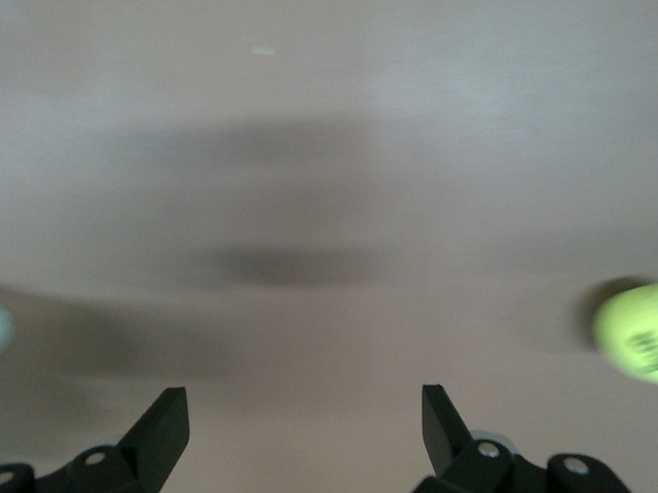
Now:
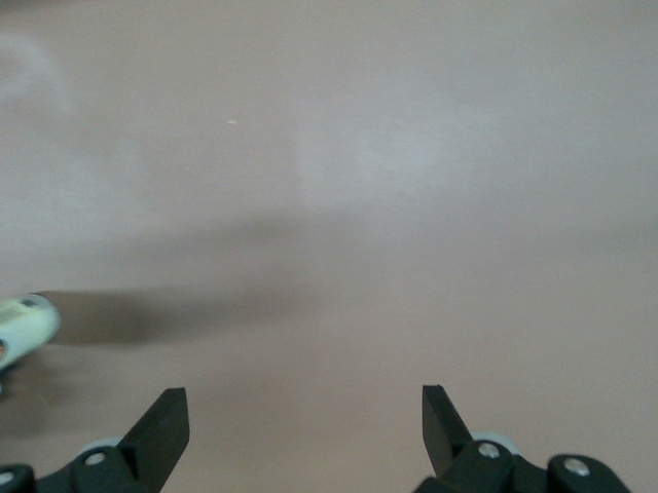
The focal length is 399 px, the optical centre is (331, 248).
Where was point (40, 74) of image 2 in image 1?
out of view
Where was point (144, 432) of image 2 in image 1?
on the gripper
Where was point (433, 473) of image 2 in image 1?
on the gripper
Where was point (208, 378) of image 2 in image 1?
[202, 426]
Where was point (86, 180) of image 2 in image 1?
[25, 130]
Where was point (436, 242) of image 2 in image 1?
[575, 289]
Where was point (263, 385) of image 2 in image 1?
[277, 446]
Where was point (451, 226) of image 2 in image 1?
[609, 266]
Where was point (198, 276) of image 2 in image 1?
[193, 294]
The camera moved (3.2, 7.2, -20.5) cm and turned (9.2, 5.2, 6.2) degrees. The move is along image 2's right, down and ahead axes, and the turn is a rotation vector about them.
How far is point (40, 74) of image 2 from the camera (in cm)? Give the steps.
Same point in image 1: out of view, so can't triangulate
Estimated depth ≈ 49.2 cm
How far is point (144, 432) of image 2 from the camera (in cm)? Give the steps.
Same point in image 1: it moves with the camera, so can't triangulate
Estimated depth ≈ 11.7 cm
